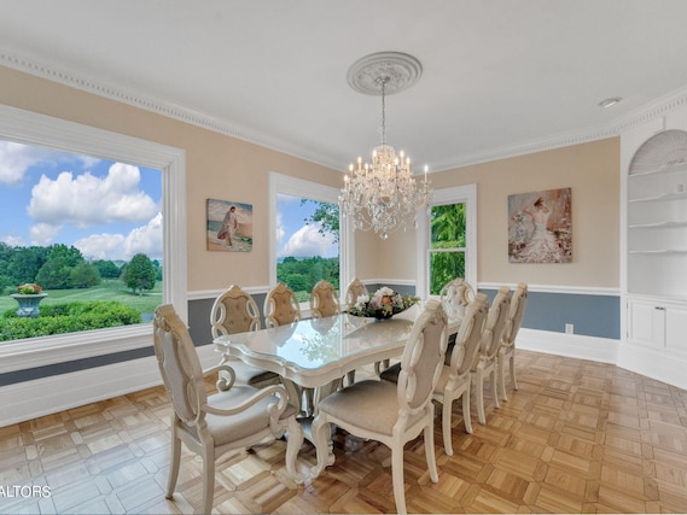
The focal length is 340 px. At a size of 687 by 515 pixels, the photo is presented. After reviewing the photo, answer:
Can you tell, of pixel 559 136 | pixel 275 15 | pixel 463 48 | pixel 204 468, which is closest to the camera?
pixel 204 468

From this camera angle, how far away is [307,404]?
2.53 meters

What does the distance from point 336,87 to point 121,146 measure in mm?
2023

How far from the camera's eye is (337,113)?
11.7 ft

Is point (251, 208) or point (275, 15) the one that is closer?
point (275, 15)

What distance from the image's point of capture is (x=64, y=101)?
2662 mm

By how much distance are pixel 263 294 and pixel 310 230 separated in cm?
135

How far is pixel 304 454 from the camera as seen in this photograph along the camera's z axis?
2110mm

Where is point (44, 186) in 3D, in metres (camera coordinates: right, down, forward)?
(-2.50, -0.59, 2.69)

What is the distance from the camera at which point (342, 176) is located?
17.9 feet

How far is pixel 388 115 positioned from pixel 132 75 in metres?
2.41

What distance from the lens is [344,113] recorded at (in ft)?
11.7

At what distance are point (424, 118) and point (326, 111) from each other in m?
1.08

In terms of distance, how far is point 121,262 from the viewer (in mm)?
3137

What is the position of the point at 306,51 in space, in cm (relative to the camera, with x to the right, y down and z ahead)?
(-28, -153, 248)

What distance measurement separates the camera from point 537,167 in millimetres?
4543

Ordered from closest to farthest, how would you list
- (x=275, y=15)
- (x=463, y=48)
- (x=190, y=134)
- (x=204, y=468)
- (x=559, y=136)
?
(x=204, y=468) < (x=275, y=15) < (x=463, y=48) < (x=190, y=134) < (x=559, y=136)

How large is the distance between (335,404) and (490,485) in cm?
96

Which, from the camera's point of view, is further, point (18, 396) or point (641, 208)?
point (641, 208)

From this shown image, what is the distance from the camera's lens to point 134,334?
10.1 feet

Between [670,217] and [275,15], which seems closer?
[275,15]

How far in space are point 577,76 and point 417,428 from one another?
10.3 ft

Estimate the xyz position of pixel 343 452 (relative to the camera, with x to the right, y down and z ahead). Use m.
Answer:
(-0.01, 1.25, 2.15)
